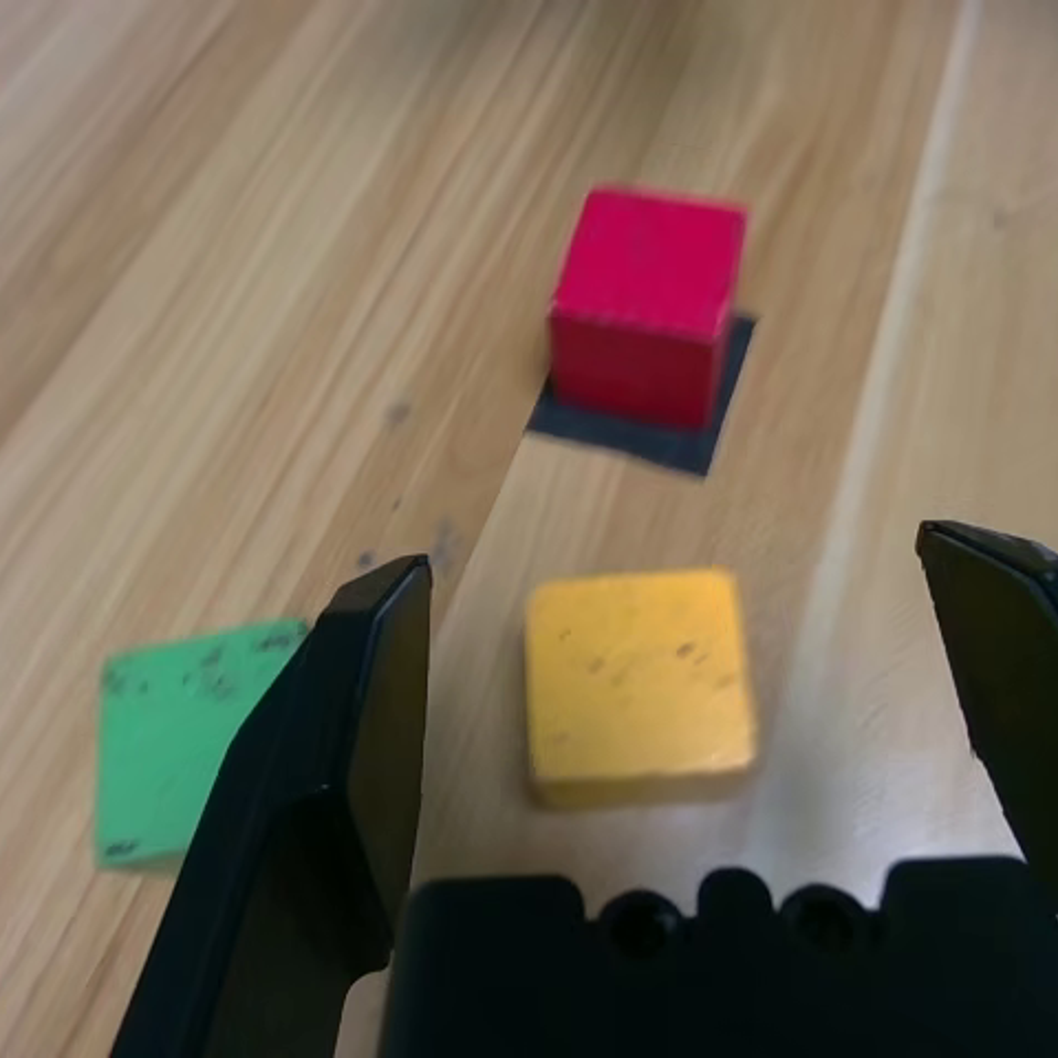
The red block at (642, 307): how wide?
About 3.9 cm across.
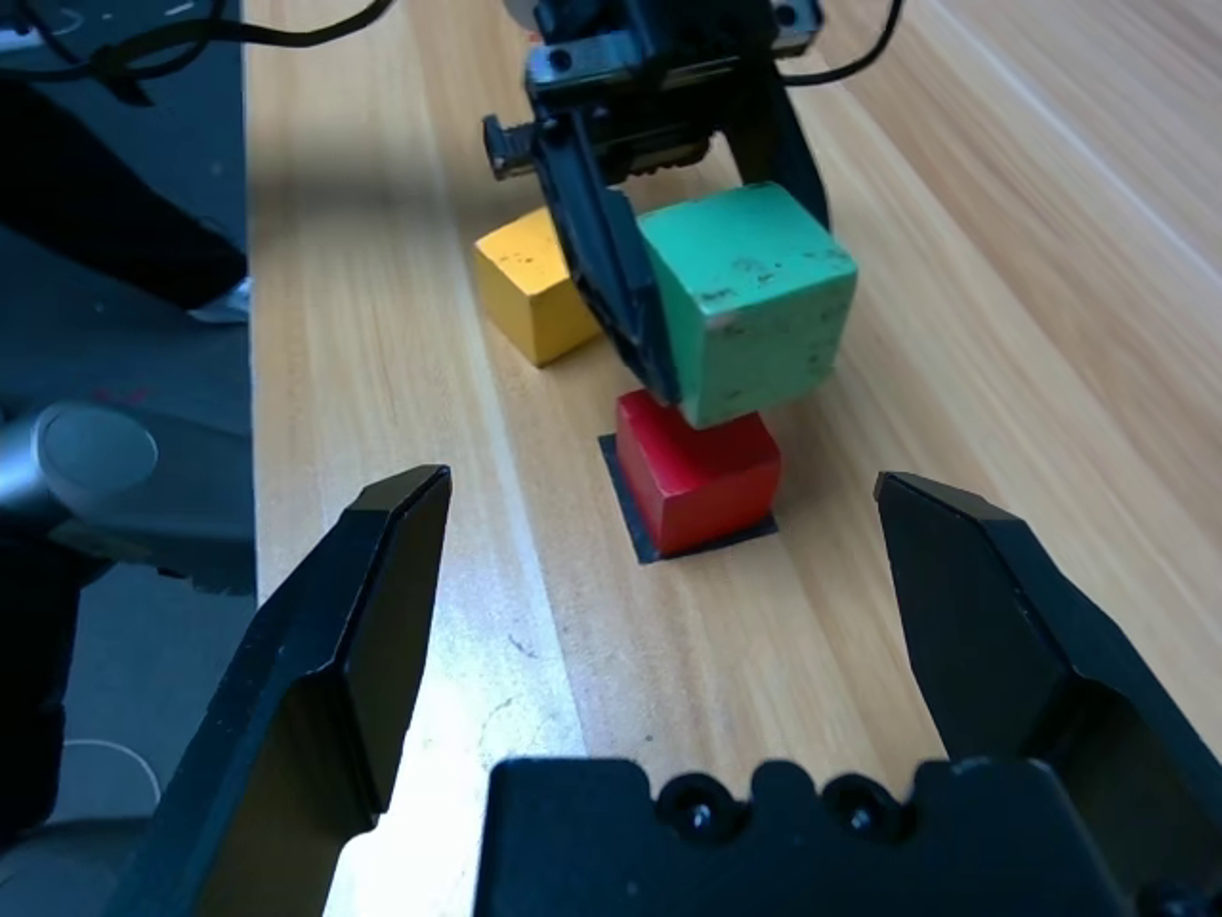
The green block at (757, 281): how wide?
About 4.7 cm across.
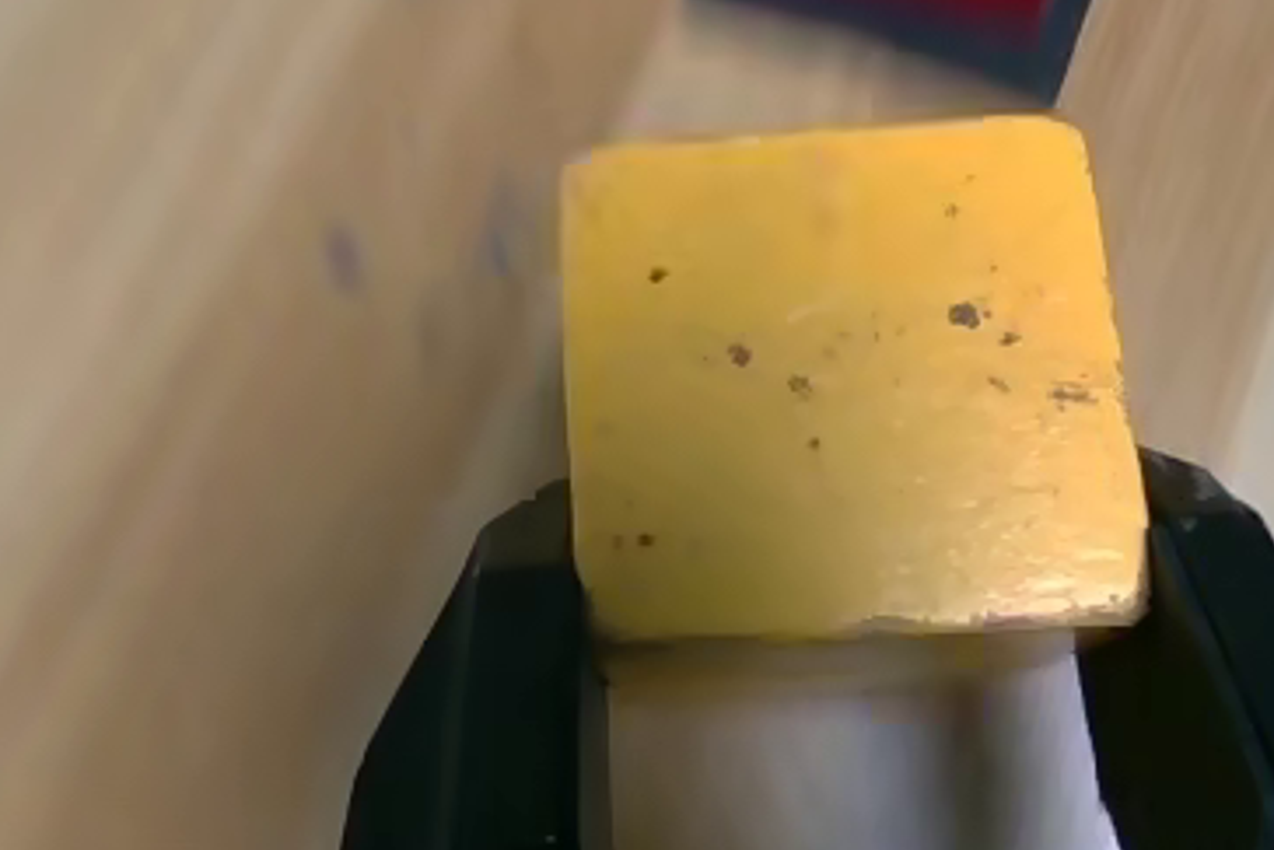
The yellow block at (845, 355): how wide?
About 4.3 cm across.
